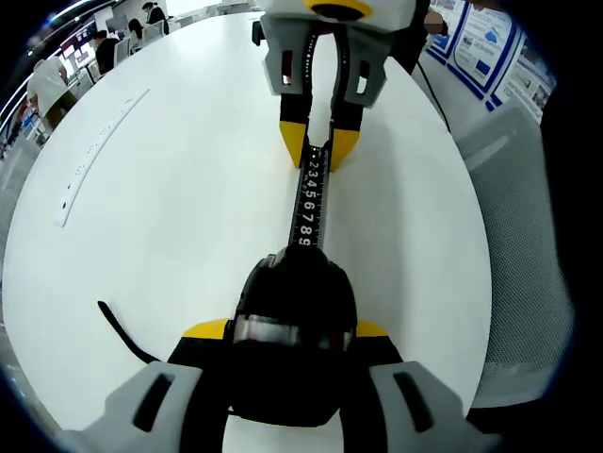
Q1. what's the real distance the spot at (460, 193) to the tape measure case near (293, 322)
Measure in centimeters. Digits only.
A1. 27.2

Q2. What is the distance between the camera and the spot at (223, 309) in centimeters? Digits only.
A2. 13.0

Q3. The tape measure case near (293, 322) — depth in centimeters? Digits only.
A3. 6.8

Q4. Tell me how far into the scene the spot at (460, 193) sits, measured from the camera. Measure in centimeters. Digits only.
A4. 19.3

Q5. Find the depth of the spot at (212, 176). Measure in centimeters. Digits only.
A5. 16.9

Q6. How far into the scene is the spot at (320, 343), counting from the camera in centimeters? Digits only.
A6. 6.6

